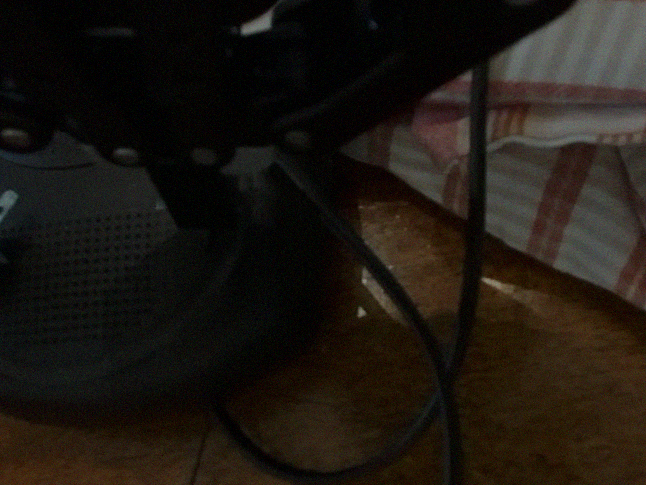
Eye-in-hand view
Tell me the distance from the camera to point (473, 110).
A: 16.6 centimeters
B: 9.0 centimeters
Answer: A
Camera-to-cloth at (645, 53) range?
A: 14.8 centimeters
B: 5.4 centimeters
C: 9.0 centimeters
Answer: A
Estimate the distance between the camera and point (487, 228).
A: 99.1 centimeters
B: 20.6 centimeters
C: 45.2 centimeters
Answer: B
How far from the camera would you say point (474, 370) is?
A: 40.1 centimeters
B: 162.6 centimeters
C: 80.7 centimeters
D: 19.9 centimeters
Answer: D
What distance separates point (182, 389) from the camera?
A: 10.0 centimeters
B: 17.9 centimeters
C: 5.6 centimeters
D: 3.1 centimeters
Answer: B
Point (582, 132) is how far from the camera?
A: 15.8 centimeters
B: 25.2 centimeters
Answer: A
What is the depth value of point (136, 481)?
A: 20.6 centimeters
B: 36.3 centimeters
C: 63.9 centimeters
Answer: A
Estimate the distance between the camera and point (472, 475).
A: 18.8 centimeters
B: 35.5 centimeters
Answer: A
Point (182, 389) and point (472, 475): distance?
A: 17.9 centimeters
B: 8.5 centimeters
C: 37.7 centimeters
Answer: B
